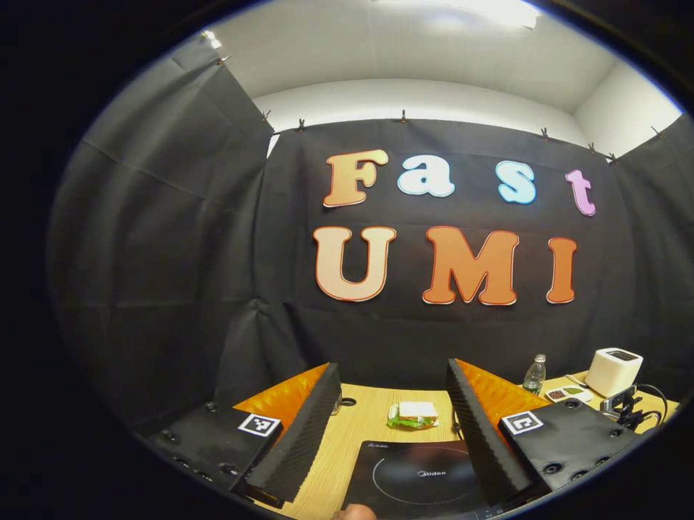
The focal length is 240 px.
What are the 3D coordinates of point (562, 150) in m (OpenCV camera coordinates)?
(0.990, -0.622, 0.611)

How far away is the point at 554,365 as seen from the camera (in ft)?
1.854

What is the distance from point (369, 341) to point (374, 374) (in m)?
0.163

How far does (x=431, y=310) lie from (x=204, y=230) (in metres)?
0.867

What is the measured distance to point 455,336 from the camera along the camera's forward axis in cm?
72.9

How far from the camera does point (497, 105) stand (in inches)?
35.18

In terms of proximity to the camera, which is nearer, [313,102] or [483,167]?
[483,167]

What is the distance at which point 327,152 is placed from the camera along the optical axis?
982mm

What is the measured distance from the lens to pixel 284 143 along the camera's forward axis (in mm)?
1013

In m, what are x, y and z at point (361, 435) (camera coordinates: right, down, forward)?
(0.010, 0.534, 0.452)

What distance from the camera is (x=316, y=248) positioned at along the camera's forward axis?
36.53 inches

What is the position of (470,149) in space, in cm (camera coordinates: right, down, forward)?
(51.2, -55.7, 78.8)

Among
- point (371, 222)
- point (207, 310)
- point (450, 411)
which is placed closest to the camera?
point (450, 411)

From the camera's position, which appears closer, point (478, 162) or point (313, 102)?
point (478, 162)

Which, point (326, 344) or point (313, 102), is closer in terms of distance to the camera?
point (326, 344)

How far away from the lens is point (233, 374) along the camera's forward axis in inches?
28.37

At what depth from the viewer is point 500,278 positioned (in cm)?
69.4

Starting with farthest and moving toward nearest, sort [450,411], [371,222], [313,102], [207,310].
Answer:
1. [313,102]
2. [371,222]
3. [207,310]
4. [450,411]

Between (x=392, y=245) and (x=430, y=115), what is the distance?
93.5 cm

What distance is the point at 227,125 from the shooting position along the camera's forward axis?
0.712 meters

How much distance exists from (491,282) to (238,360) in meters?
1.020

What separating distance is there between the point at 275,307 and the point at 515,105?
1.911 m

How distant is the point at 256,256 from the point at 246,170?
0.439 meters
